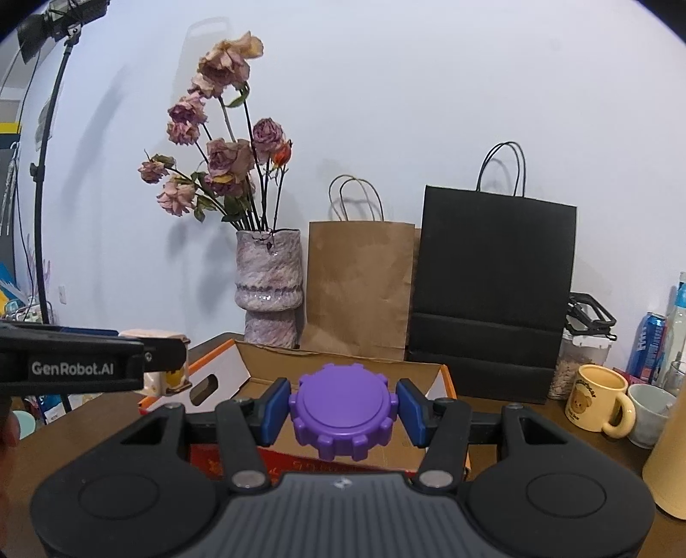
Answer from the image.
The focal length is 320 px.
Measure the straight-line distance from the yellow mug located at (598, 401) to the tray located at (239, 373). [cm]
55.7 cm
Find the depth of the tray located at (239, 373). [cm]
47.7 cm
Which is further into the scene, the purple gear-shaped disc located at (343, 412) or the spot at pixel (486, 301)?
the spot at pixel (486, 301)
Along the viewing direction, how far away is the spot at pixel (612, 396) (cm)?
33.2 cm
How much distance separates the camera from the spot at pixel (339, 266) (cm)?
57.8 cm
Give me the depth of the yellow mug located at (598, 401). [cm]
34.4 cm
